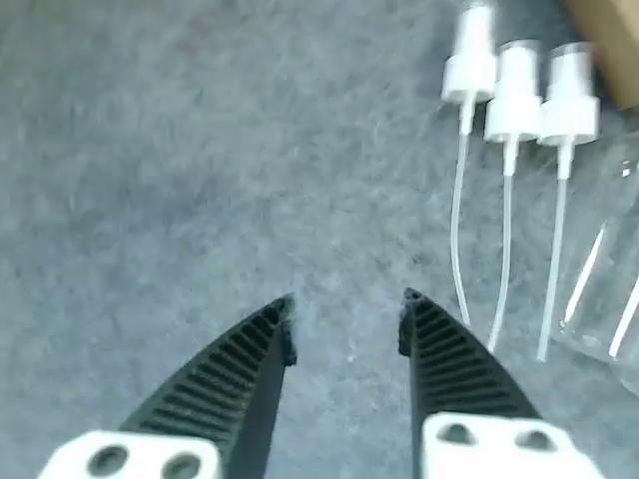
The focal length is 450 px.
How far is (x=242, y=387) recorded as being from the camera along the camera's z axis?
0.095 meters

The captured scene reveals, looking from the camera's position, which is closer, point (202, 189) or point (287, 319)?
point (287, 319)

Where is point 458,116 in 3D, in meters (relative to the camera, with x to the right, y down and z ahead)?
(0.068, -0.060, 0.221)

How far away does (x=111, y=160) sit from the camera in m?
0.270

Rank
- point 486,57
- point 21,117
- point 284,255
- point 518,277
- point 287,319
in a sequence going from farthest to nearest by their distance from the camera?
point 21,117, point 284,255, point 518,277, point 486,57, point 287,319

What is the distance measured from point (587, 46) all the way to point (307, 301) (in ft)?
0.587

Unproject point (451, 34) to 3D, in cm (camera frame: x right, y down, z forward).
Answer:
(6.4, -9.8, 21.8)

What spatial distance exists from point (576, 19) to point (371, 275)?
150mm

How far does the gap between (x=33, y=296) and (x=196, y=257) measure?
4.81 inches

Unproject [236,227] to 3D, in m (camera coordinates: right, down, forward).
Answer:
(-0.047, -0.007, 0.256)

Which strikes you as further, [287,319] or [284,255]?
[284,255]

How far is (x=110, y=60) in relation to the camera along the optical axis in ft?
0.863

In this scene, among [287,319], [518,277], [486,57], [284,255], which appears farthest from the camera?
[284,255]

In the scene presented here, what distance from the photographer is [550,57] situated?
208 mm

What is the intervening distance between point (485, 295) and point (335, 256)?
0.079 metres

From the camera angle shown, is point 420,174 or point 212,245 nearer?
point 420,174

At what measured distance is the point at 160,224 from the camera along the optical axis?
0.878 feet

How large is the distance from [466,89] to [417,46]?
37mm

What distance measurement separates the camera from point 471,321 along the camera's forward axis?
23.1 cm

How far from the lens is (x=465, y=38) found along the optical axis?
0.674ft

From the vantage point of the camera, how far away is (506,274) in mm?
223

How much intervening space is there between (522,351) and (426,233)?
0.247 ft

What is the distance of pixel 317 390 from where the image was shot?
0.255m
